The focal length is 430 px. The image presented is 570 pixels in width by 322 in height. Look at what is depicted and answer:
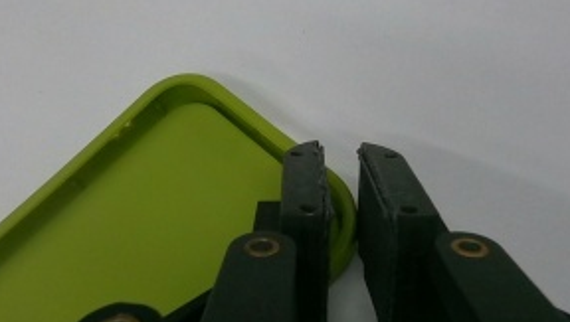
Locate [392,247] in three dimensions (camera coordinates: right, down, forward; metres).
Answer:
(0.018, 0.015, 0.072)

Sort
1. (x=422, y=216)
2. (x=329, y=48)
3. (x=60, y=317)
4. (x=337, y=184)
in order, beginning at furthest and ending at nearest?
(x=329, y=48) > (x=60, y=317) > (x=337, y=184) > (x=422, y=216)

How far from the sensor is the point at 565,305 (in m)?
0.099

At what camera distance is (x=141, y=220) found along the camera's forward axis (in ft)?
0.407

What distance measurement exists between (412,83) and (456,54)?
0.68 inches

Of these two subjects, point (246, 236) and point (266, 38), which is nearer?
point (246, 236)

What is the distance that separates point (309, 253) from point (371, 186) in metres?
0.019

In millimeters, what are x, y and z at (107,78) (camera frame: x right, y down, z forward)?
(-62, -29, 152)

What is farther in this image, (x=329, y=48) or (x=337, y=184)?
(x=329, y=48)

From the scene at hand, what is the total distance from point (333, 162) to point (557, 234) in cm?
6.0

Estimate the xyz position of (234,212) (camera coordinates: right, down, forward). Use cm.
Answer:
(-1.4, 1.4, 11.9)

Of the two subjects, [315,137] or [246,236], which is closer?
[246,236]

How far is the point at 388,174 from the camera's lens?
83 millimetres

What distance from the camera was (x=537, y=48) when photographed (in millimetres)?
127

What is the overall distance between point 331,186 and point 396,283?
0.029 meters

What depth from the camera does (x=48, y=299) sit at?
12.0cm

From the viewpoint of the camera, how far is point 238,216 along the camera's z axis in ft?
0.378

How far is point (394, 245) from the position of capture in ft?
0.236

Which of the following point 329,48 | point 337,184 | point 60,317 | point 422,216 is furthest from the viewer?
point 329,48

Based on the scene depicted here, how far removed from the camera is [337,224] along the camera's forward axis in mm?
94

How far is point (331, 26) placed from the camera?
14.4 centimetres

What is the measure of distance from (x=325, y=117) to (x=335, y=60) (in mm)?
21

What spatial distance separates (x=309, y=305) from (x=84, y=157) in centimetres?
8.7
